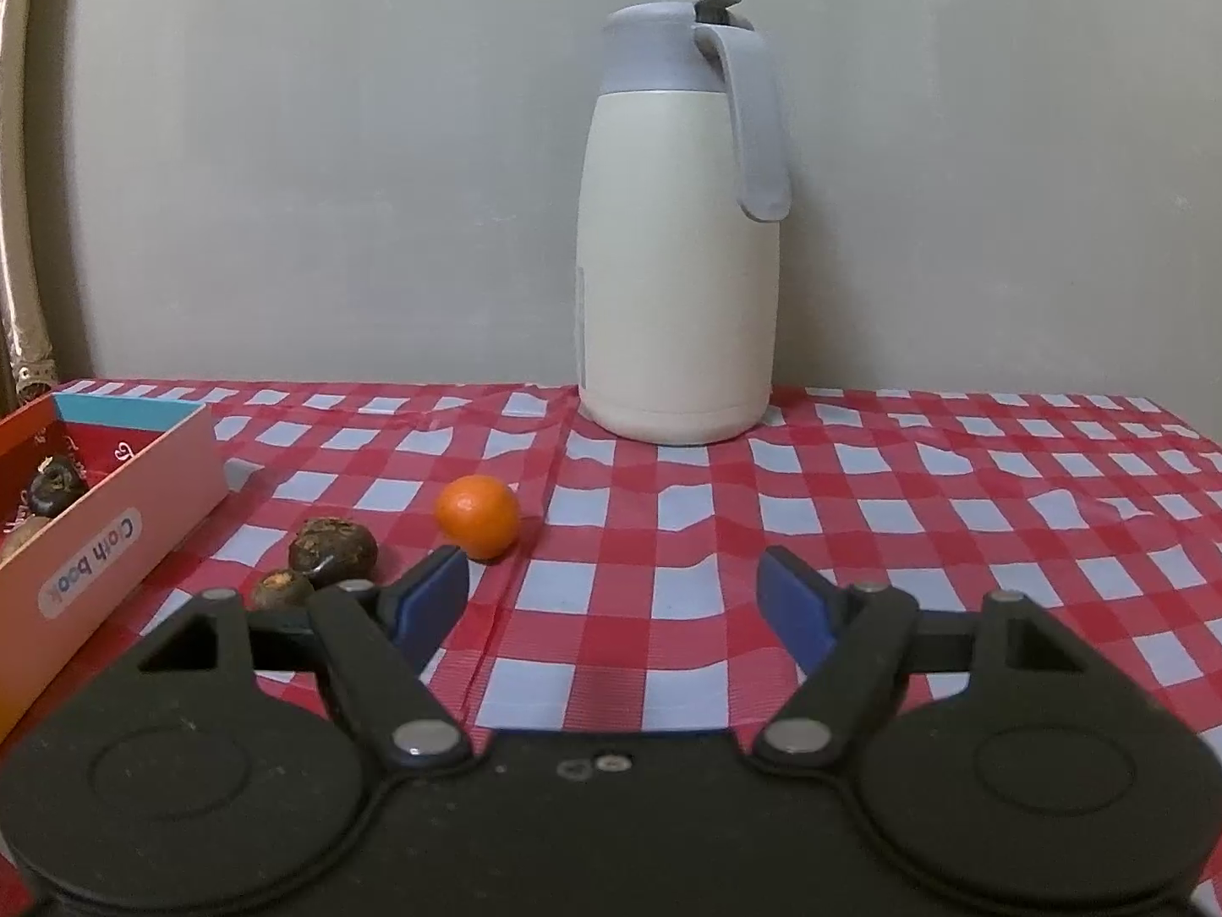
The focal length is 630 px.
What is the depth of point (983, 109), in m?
0.406
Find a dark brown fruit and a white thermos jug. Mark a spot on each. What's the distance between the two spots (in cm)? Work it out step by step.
Dark brown fruit: at (285, 588), depth ≈ 21.6 cm
White thermos jug: at (684, 191), depth ≈ 33.0 cm
Gap in the image plane ≈ 25.2 cm
Depth gap = 33.0 − 21.6 = 11.4 cm
Straight-line distance = √(gap in the image plane² + depth gap²) = √(25.2² + 11.4²) = 27.7 cm
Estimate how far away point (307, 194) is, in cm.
48.2
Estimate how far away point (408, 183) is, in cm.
47.4
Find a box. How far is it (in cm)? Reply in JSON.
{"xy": [149, 458], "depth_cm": 24.6}
